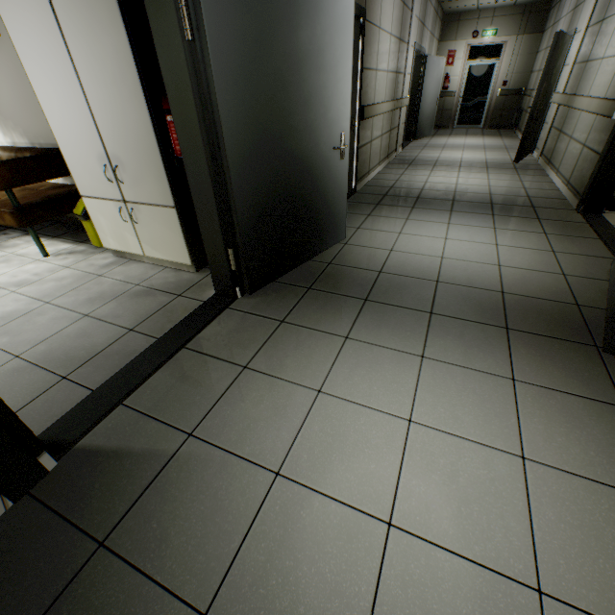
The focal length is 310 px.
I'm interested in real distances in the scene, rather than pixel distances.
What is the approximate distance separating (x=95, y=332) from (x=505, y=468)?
265 cm

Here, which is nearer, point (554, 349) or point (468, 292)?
point (554, 349)

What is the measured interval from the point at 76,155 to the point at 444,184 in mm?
5163

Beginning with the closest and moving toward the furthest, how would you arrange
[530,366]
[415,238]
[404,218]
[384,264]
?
[530,366]
[384,264]
[415,238]
[404,218]

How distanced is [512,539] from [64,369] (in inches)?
98.6

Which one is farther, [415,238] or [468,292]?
[415,238]

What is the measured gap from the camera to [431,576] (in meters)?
1.08

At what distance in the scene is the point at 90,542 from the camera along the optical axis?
1.19 m

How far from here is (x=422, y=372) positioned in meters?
1.84

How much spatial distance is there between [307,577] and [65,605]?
82 cm

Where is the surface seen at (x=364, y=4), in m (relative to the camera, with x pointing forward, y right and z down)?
(3.79, 0.70, -3.74)

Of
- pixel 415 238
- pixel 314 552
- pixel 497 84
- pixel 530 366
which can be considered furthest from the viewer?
pixel 497 84

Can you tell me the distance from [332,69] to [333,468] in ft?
9.11

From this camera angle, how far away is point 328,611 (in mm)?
1012

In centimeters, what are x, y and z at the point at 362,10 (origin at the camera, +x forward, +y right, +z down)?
(371, 67, -359)

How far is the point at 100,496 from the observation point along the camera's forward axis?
1331mm

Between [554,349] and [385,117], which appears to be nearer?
[554,349]

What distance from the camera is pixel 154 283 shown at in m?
2.82

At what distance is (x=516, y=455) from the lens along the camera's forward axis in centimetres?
141

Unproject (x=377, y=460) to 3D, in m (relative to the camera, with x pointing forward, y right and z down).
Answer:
(1.41, 0.32, 0.70)

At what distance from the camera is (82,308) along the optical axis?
253 centimetres

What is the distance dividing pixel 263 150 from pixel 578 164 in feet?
15.5

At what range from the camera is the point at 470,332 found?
6.97ft
